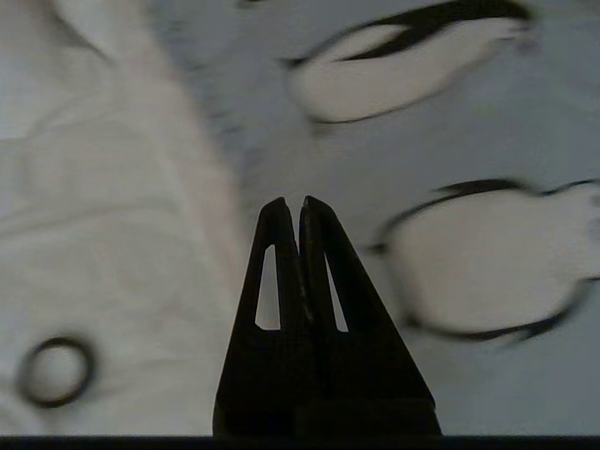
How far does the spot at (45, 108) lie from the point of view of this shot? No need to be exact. 0.41 metres.
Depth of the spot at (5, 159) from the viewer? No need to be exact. 0.39 metres.
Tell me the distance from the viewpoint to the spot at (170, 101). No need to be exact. 0.38 metres.
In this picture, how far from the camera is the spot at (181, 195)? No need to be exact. 0.37 metres.
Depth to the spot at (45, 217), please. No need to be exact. 0.37 metres.
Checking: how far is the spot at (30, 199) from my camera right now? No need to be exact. 0.38 metres.
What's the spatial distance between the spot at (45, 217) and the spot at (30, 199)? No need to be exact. 0.03 metres.
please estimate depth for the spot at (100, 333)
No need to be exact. 0.33 metres.
